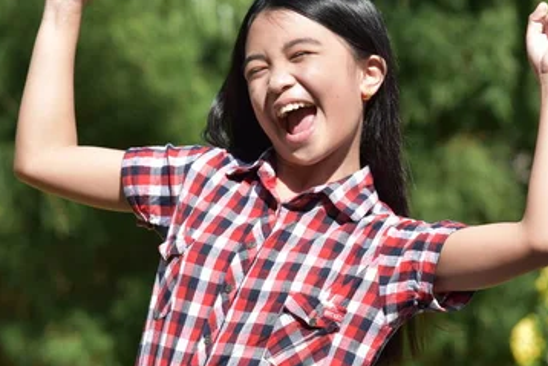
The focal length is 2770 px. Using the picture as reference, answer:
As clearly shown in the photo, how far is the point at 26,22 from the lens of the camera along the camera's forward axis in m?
15.9

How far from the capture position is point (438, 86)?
644 inches

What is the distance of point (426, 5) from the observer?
16627mm

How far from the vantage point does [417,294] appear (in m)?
2.87

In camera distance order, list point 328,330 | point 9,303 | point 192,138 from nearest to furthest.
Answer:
point 328,330 → point 192,138 → point 9,303

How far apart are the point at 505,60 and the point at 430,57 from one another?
1.72ft

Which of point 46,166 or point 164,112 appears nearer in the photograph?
point 46,166

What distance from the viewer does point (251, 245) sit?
2970 mm

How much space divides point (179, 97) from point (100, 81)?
49 centimetres

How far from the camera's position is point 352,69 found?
3108 mm

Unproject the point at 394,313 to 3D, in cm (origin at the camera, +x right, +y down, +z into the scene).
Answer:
(13, 14, 289)

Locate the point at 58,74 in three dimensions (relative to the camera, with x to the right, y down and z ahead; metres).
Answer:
(-0.25, -0.12, 3.17)

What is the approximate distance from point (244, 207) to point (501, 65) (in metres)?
13.0

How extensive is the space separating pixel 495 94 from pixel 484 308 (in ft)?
4.16

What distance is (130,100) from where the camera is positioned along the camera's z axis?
15.9 metres

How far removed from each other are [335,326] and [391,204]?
16.7 inches

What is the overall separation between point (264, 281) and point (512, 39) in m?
13.3

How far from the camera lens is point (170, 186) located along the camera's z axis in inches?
125

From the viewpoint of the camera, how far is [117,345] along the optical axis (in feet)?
54.6

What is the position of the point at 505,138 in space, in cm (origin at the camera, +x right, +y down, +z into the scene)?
(143, -27, 1703)

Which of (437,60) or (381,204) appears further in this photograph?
(437,60)

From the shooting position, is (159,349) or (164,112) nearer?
(159,349)

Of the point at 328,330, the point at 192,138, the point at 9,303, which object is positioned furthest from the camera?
the point at 9,303
